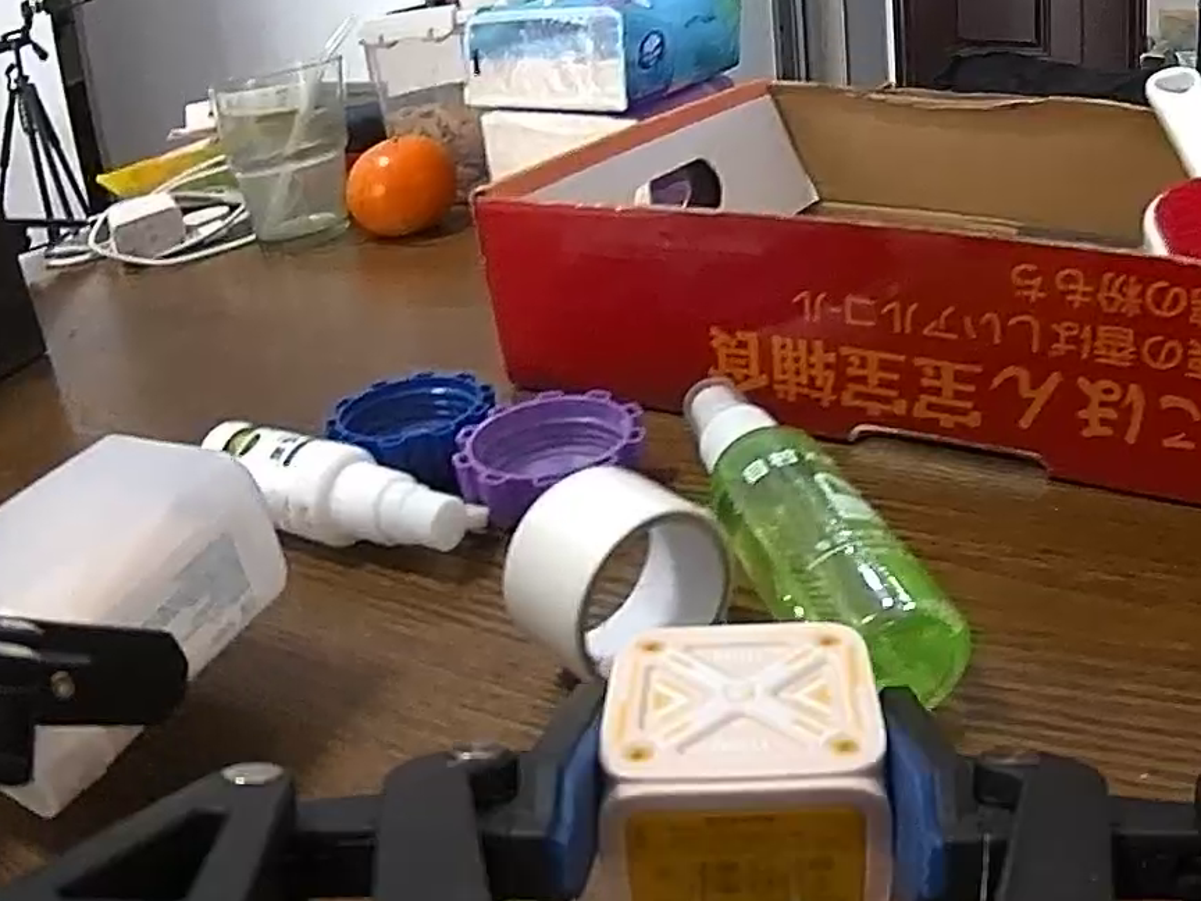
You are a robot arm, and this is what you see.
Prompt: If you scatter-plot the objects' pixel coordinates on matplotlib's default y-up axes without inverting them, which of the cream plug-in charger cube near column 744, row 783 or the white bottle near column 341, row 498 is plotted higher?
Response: The cream plug-in charger cube.

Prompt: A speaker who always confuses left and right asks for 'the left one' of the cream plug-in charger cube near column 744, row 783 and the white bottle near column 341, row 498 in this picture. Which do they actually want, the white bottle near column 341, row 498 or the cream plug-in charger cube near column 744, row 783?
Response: The cream plug-in charger cube.

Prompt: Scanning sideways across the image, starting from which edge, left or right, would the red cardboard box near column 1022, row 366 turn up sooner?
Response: Right.

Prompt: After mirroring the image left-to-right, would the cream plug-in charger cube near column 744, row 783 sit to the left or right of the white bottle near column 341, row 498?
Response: Left.

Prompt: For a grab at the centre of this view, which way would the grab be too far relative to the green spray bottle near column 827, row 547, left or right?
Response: Left.

